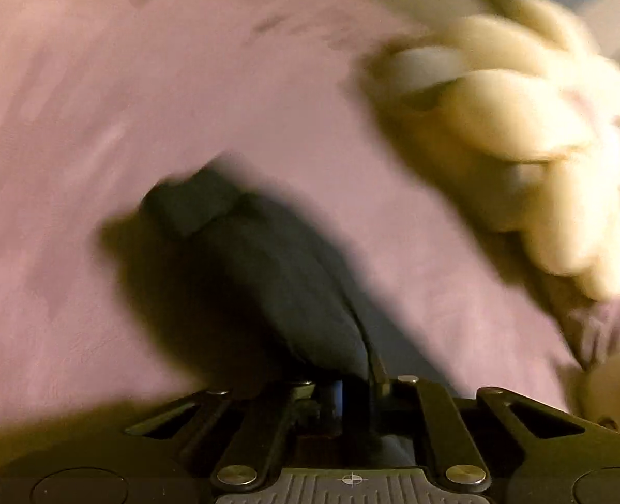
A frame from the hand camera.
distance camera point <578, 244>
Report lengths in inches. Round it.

I'd estimate 15 in.

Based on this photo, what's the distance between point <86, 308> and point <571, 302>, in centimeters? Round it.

Around 59 cm.

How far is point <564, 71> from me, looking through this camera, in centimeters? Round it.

Somewhere near 42 cm.

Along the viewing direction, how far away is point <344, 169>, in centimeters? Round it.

Its depth is about 34 cm.

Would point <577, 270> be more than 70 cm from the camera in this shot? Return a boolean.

false

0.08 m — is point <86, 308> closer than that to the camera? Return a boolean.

false

